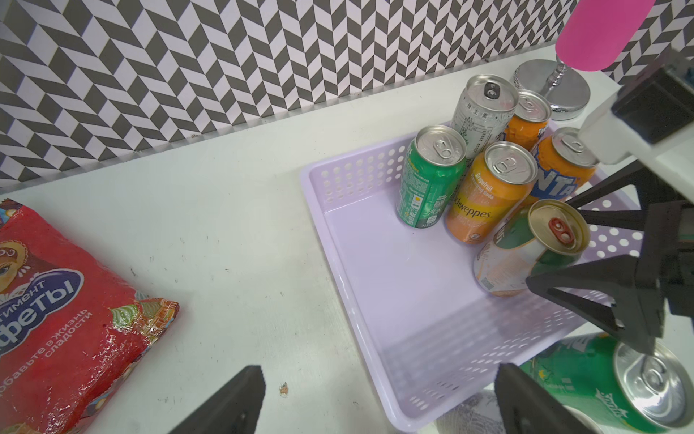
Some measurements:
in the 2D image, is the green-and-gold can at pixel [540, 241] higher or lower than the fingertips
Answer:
The green-and-gold can at pixel [540, 241] is higher in the 2D image.
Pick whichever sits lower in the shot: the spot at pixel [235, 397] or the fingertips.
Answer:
The spot at pixel [235, 397] is lower in the shot.
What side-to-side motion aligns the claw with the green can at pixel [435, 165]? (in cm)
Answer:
My estimate is 6.8 centimetres right.
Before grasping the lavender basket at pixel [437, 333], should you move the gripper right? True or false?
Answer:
true
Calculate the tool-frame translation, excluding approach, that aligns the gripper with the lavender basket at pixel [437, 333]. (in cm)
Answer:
Go 8.0 centimetres right and 13.8 centimetres down.
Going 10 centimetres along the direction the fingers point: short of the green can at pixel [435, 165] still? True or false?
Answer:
true
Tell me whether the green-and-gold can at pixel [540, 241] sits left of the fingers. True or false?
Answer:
false
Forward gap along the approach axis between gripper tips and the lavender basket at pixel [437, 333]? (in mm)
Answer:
Roughly 142 millimetres ahead of the tips.
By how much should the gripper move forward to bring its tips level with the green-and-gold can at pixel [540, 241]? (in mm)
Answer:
125 millimetres in the pointing direction.
